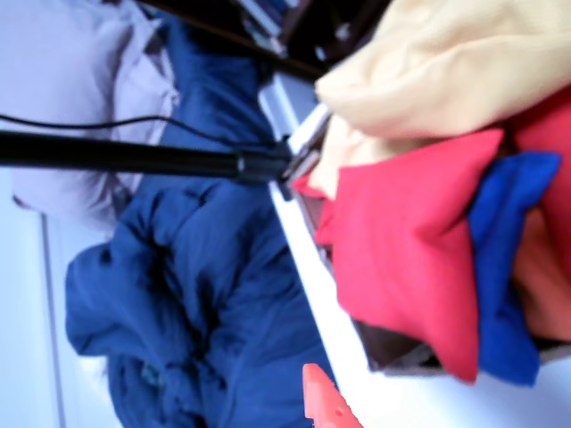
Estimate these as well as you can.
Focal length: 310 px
> How much distance separates the camera from the spot at (13, 364)? Roughly is fine.
approximately 741 millimeters
> Check if the spot at (20, 85) is closer to camera than the spot at (458, 229).
nope
> Depth to the spot at (247, 95), please. Roughly is fine.
approximately 510 millimeters
> Which one is closer to the lens, the spot at (238, 304) or the spot at (37, 390), in this image?
the spot at (238, 304)
> does the spot at (36, 346) sit further than 400 millimeters away from the lens
yep
> Between the spot at (458, 229) and the spot at (20, 85), how far is it? Roughly is fine.
approximately 725 millimeters
